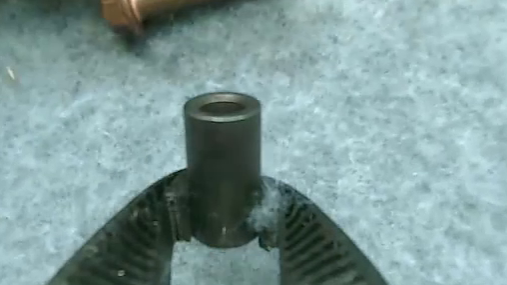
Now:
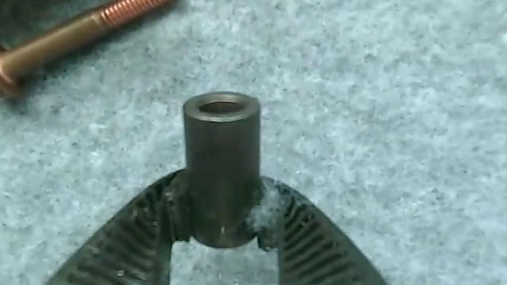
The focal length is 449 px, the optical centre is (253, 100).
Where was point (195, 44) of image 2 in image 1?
[333, 22]
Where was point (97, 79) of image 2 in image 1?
[223, 36]
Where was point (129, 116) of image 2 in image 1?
[249, 81]
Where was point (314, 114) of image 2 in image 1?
[444, 119]
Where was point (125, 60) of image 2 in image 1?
[256, 23]
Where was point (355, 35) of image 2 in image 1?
[503, 48]
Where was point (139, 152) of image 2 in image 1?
hidden
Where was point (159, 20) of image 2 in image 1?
out of view
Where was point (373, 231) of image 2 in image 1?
[479, 248]
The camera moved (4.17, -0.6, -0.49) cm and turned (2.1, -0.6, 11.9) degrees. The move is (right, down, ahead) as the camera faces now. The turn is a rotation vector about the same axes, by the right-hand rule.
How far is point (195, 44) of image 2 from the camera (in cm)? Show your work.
Match in image 1: (333, 22)
Lens distortion: small
Without the rotation = (333, 22) rotated by (-2.1, 0.6, -11.9) degrees = (321, 23)
Disparity in x = 321 - 195 = 126 px
Pixels from centre = 321 - 253 = 68 px
Depth = (focal length * move right - pixels from centre * move ahead) / disparity = (449 * 4.17 - 68 * (-0.49)) / 126 = (1872.33 - (-33.32)) / 126 = 1905.65 / 126 = 15.1 cm
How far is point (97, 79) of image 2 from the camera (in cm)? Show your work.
Match in image 1: (223, 36)
Lens distortion: small
Without the rotation = (223, 36) rotated by (-2.1, 0.6, -11.9) degrees = (217, 60)
Disparity in x = 217 - 97 = 120 px
Pixels from centre = 217 - 253 = -36 px
Depth = (focal length * move right - pixels from centre * move ahead) / disparity = (449 * 4.17 - (-36) * (-0.49)) / 120 = (1872.33 - 17.64) / 120 = 1854.69 / 120 = 15.5 cm
